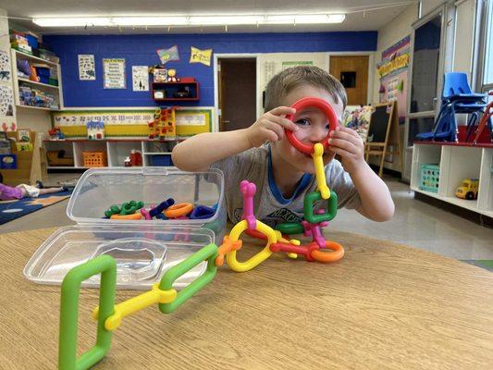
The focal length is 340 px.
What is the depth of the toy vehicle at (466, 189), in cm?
274.2
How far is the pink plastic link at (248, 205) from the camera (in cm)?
53.9
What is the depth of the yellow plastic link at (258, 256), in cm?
53.2
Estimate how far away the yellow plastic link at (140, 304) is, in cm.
33.5
